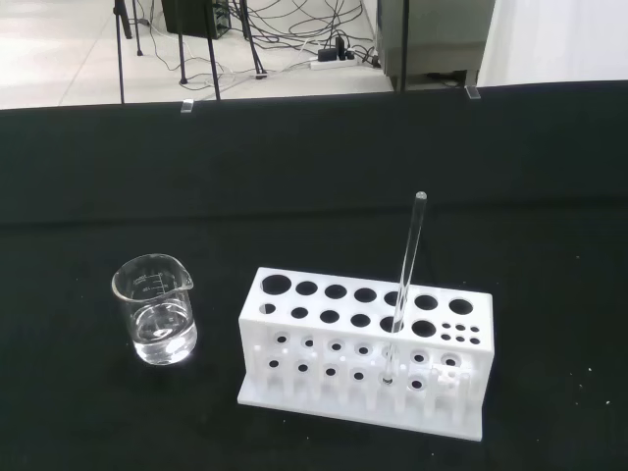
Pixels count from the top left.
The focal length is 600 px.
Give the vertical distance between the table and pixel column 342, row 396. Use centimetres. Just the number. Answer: 1.6
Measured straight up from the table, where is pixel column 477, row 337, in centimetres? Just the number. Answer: 8.8
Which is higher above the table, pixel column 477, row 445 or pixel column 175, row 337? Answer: pixel column 175, row 337
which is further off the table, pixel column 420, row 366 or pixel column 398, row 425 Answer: pixel column 420, row 366
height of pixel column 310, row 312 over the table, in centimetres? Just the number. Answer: 8.7
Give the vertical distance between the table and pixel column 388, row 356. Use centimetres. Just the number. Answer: 6.5
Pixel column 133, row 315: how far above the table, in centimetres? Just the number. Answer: 6.9
